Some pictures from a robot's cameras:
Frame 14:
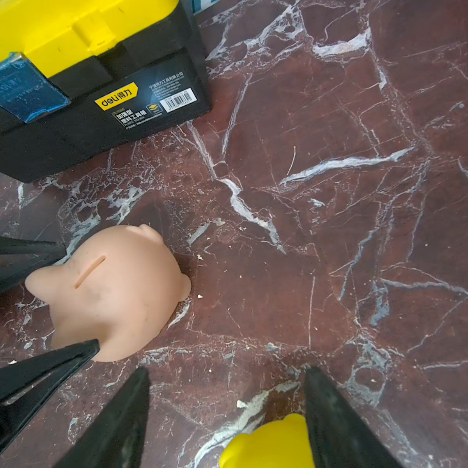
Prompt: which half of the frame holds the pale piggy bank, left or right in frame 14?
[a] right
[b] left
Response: [b] left

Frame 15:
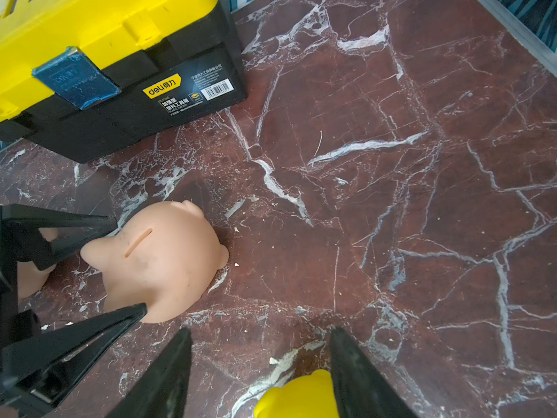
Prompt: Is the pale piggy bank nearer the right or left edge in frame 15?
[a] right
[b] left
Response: [b] left

